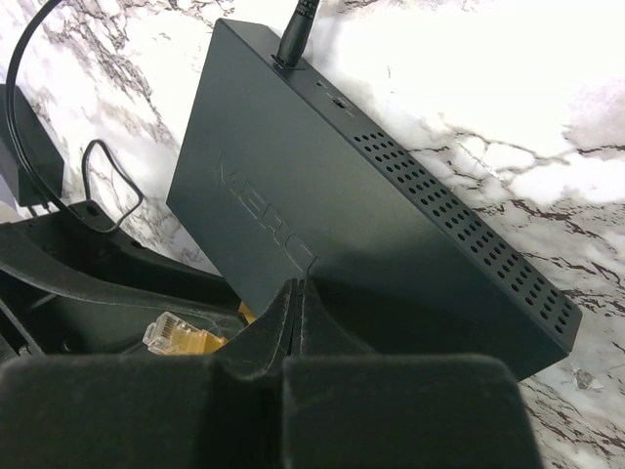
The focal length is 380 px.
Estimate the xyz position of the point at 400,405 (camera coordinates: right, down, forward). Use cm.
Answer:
(0.7, 1.4, 3.1)

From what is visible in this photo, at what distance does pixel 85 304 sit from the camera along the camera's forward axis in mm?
174

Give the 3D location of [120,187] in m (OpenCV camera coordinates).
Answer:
(-0.149, -0.038, 0.292)

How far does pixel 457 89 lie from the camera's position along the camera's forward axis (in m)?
0.119

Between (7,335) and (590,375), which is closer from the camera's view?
(590,375)

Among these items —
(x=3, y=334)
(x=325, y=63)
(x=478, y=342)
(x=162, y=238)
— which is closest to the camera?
(x=478, y=342)

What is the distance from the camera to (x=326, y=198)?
131mm

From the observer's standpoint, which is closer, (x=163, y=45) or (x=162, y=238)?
(x=163, y=45)

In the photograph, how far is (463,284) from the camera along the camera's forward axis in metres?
0.109

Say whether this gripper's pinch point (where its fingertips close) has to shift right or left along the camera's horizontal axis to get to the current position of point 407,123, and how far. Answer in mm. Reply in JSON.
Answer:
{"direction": "right", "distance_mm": 38}

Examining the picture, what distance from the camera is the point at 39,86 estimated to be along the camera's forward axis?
1.117 ft

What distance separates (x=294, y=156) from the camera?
13.5 centimetres

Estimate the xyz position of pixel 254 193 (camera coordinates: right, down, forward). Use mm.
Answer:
(-25, -17, 155)

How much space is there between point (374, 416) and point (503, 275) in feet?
0.295

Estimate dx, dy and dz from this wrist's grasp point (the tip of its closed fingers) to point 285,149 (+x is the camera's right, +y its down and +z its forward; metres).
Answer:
(-0.004, -0.051, -0.012)

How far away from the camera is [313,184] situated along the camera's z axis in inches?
5.25

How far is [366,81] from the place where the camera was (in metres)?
0.138

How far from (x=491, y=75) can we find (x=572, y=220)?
0.158 feet

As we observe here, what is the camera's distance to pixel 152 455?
2.9cm

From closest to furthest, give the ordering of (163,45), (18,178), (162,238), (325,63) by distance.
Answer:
(325,63) < (163,45) < (162,238) < (18,178)

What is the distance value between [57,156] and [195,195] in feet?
0.838

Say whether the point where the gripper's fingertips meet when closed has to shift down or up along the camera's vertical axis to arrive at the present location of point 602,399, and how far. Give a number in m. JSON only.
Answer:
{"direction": "down", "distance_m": 0.031}

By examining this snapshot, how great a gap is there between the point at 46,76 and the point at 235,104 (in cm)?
28.0

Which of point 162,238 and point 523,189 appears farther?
point 162,238

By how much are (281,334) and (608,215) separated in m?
0.094

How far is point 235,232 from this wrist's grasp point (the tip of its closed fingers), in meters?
0.042

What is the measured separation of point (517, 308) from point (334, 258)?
0.060 metres
